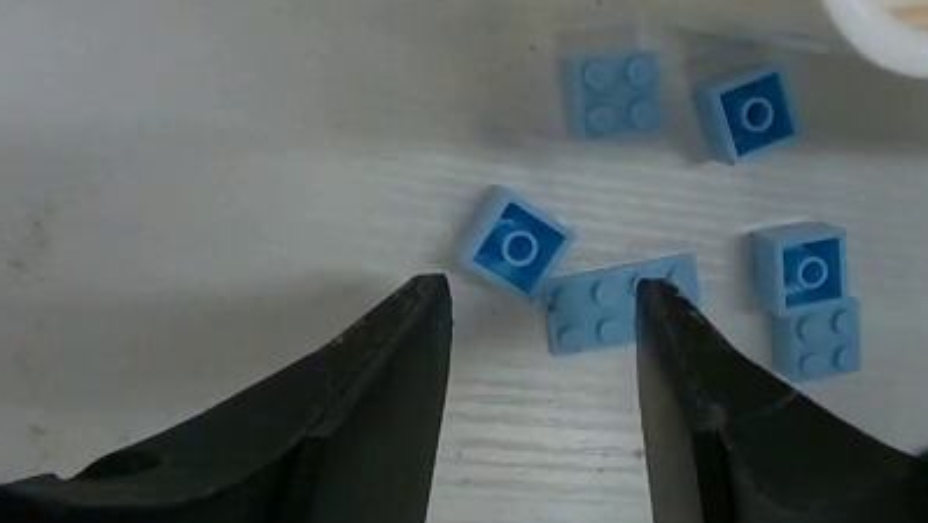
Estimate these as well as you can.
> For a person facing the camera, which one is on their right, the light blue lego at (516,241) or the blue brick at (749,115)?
the light blue lego
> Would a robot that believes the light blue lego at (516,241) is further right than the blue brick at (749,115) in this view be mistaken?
yes
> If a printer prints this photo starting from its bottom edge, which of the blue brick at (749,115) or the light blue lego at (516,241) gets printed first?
the light blue lego
